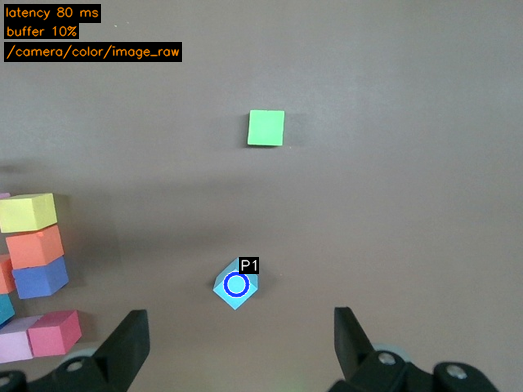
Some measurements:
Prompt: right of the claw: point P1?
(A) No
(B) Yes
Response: A

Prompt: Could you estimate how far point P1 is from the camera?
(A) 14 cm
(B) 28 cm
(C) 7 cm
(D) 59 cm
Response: D

